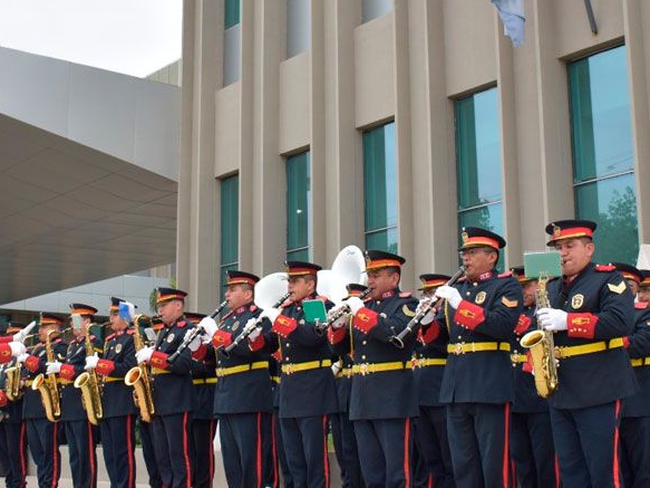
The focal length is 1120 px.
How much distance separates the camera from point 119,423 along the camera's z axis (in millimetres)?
10965

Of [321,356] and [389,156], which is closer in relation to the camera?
[321,356]

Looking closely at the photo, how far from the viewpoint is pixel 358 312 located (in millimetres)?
7925

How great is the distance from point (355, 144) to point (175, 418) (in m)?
8.53

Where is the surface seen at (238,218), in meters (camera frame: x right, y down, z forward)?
(-1.62, -0.48, 20.76)

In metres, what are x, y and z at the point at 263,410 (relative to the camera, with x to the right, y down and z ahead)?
(-0.51, 1.38, 9.31)

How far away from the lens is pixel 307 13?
64.5 feet

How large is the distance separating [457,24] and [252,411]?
892 centimetres

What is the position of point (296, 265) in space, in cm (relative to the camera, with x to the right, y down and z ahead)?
(-23, 17, 889)

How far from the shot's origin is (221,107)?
70.2 ft

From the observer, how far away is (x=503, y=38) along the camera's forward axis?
50.5 ft

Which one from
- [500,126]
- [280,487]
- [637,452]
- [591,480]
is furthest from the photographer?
[500,126]

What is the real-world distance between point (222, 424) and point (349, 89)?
956cm

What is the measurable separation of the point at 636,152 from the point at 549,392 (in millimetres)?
7107

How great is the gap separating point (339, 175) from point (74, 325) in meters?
6.68

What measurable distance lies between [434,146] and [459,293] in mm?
8905

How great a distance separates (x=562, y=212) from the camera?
14.7 m

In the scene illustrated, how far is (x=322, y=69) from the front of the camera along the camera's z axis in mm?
18693

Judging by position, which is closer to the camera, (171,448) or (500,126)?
(171,448)

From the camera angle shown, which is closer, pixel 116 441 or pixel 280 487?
pixel 116 441

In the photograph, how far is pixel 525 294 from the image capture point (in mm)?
9308

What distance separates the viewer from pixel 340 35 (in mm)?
18118

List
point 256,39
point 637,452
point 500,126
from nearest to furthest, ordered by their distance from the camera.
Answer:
1. point 637,452
2. point 500,126
3. point 256,39
